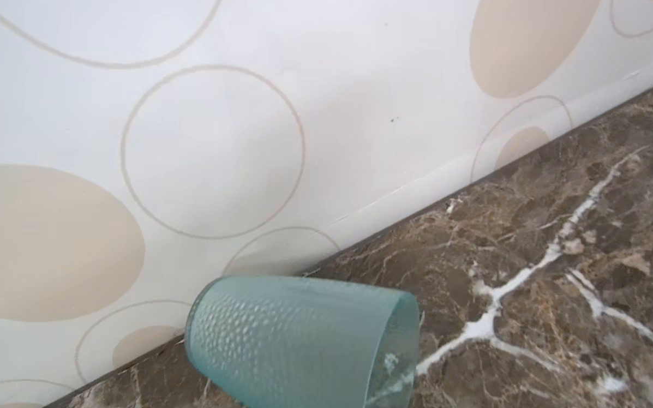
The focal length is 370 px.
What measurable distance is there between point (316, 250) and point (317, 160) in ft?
0.23

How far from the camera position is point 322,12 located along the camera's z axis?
0.660 ft

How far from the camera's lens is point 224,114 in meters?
0.21

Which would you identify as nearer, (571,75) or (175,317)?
(175,317)

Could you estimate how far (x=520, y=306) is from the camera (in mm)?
220

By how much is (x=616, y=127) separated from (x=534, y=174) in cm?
8.1

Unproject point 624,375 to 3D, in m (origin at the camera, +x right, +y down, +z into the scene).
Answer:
(0.157, 0.085, 0.182)

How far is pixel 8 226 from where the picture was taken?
0.20m

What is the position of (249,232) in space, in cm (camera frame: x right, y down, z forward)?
(-5.3, 2.0, 25.7)

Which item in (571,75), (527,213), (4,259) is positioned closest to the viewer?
(4,259)

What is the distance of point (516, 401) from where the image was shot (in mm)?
185

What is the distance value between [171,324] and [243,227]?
0.09 meters

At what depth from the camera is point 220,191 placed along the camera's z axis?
23.2 cm

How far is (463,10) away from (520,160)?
0.13 meters

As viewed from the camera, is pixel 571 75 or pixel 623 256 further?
pixel 571 75

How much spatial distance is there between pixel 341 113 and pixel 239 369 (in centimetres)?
15.2

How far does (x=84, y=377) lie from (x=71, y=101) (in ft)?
0.64

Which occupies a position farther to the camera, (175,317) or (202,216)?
(175,317)

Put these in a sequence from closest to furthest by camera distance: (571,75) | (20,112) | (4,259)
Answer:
(20,112) → (4,259) → (571,75)

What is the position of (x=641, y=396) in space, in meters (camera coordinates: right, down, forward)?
(0.161, 0.092, 0.174)

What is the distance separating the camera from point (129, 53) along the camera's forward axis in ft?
0.58

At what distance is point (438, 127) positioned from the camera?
0.27 m

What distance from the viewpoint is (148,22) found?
0.17 m
